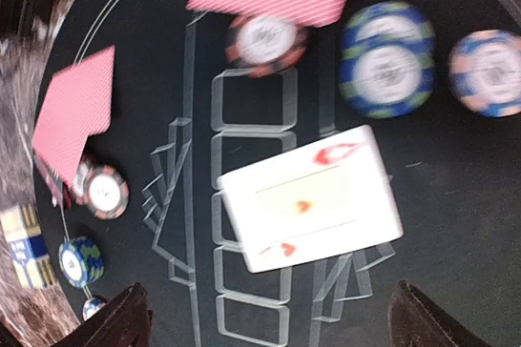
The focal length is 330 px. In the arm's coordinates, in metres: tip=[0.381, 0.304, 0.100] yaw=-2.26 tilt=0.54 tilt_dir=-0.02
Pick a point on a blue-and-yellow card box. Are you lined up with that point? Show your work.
Blue-and-yellow card box: pixel (20, 221)
Where the gripper would land: (324, 231)
Offset right in the image ≈ -0.298 m
Offset up in the image ≈ -0.035 m (measured parallel to the ground, though from here the point appears above the landing spot)
Image right, in the arm's axes = (cos(yaw), sin(yaw)) = (cos(-2.26), sin(-2.26)) = (-0.636, -0.772)
Image up, in the arm's axes = (-sin(yaw), cos(yaw)) = (0.772, -0.636)
Move = offset right * image right + offset up * image up = -0.298 * (-0.636, -0.772) + (-0.035) * (0.772, -0.636) = (0.163, 0.252) m
Goal = tip + move = (0.381, 0.304) + (0.163, 0.252) = (0.544, 0.556) m
Distance to move = sqrt(0.163^2 + 0.252^2) = 0.300 m
Lined up (within 0.02 m)? 0.300 >= 0.02, so no
